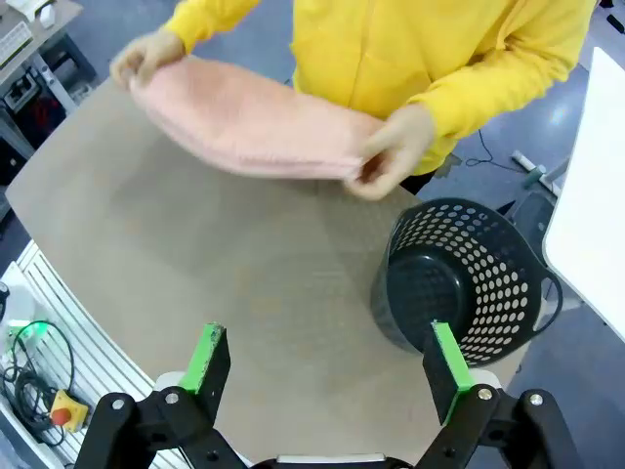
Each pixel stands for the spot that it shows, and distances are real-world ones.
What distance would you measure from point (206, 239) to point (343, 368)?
34.7 cm

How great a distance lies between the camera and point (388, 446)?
558mm

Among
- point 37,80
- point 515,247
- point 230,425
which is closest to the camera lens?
point 515,247

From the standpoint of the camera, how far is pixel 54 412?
55.7cm

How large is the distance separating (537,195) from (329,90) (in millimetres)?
1106

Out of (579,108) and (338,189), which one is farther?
(579,108)

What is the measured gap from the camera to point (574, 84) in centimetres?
209.7

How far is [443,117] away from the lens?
40.3 cm

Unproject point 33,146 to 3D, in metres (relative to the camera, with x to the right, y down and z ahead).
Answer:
(-1.645, -0.562, 1.559)

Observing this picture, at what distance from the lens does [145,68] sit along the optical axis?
0.459 m

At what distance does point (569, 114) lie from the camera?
1.977 meters

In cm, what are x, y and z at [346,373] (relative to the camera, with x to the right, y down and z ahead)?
(5.7, 23.3, 59.6)

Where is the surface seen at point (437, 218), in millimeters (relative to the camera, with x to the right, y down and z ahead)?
(191, -37, 527)

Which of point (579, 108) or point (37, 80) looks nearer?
point (37, 80)

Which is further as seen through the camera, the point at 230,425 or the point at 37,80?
the point at 37,80

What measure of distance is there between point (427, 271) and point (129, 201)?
0.618m

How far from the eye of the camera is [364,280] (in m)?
0.647

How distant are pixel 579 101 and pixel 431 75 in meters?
2.585

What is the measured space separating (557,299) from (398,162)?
167.0cm

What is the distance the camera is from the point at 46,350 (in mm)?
689

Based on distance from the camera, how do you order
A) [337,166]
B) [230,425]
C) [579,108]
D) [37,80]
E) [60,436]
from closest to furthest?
[337,166] → [230,425] → [60,436] → [37,80] → [579,108]

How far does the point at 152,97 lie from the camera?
468mm

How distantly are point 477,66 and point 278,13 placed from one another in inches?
83.83
